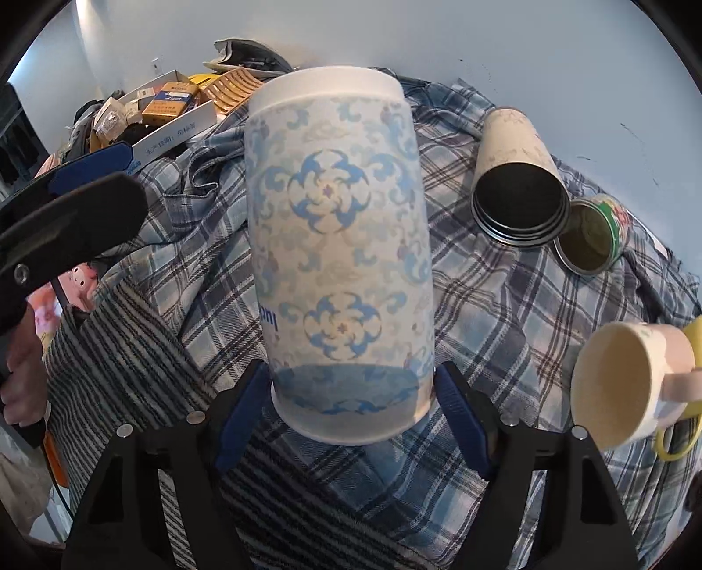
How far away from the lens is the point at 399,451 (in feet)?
0.446

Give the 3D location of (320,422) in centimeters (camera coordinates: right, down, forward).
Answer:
(-1.1, 4.9, 9.4)

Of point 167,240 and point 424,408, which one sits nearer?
point 424,408

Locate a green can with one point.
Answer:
(592,237)

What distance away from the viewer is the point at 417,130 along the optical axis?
295 mm

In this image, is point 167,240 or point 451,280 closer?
point 451,280

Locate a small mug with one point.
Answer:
(623, 386)

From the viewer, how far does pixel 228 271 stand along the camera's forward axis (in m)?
0.215

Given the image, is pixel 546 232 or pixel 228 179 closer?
pixel 546 232

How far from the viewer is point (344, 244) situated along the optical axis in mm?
76

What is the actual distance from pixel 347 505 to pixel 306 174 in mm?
171

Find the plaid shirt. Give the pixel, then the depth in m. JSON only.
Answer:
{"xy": [505, 307], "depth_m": 0.162}

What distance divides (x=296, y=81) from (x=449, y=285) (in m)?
0.163

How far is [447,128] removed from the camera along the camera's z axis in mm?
294

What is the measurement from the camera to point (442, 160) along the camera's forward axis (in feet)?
0.843

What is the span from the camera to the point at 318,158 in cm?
7.1

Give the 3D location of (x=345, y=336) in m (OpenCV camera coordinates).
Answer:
(-0.001, 0.014, 0.083)

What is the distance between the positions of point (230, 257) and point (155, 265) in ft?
0.315

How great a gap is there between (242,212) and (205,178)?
73mm

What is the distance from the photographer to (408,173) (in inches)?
3.23

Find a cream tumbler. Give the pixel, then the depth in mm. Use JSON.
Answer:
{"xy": [518, 189], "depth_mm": 193}
